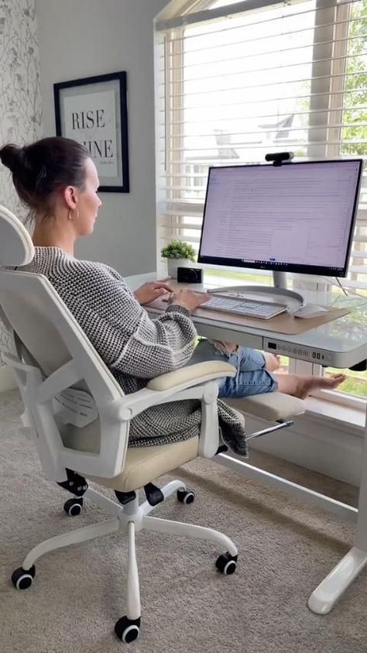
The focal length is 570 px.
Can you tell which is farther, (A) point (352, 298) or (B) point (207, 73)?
(B) point (207, 73)

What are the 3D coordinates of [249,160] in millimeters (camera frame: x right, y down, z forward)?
(275, -689, 2354)

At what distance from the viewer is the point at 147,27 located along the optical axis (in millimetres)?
2463

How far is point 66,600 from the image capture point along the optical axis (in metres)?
1.58

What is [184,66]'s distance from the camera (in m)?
2.44

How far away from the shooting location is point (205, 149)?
2.46 metres

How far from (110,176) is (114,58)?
0.53 meters

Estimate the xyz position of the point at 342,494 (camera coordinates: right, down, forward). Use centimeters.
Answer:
(59, 63, 212)

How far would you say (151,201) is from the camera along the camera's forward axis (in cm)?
263

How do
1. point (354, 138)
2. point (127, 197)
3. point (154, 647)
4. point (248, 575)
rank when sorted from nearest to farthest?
point (154, 647) → point (248, 575) → point (354, 138) → point (127, 197)

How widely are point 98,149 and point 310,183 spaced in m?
1.39

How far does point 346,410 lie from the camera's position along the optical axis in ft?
7.41

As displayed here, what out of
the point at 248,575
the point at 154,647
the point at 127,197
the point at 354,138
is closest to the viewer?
the point at 154,647

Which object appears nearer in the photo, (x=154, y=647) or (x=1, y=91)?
(x=154, y=647)

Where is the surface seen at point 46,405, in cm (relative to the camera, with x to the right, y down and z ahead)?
(-34, 20, 140)

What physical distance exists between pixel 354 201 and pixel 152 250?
123cm

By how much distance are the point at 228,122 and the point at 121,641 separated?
76.5 inches

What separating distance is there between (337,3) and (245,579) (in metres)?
1.92

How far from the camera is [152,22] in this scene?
2.44 m

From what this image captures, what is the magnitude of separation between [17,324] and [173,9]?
5.71 ft

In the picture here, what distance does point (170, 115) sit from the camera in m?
2.55

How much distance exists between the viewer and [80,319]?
1.27 metres
